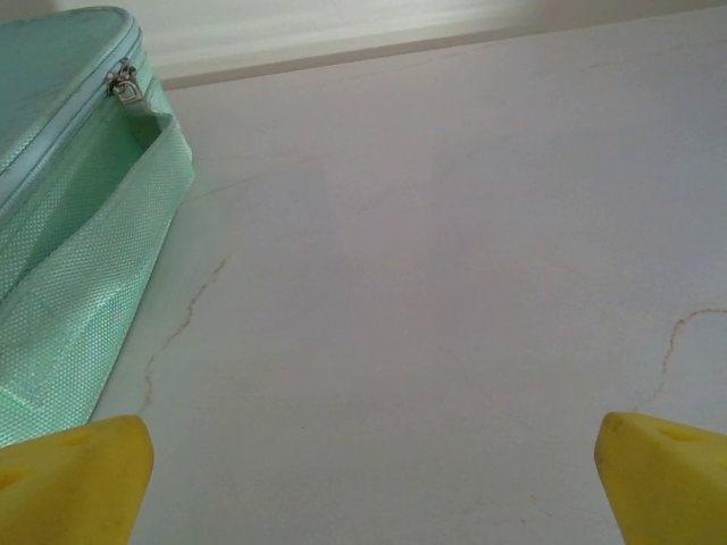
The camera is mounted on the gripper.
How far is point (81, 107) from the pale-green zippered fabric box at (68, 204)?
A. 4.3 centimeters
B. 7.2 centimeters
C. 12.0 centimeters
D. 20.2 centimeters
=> A
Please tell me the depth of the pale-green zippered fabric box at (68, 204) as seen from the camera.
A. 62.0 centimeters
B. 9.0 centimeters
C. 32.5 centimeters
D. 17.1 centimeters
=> D
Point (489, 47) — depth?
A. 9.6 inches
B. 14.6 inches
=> B
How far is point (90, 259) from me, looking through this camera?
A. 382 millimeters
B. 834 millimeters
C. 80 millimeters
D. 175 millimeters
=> D
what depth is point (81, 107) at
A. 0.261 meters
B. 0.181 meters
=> B
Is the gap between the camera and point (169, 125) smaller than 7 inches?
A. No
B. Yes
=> A
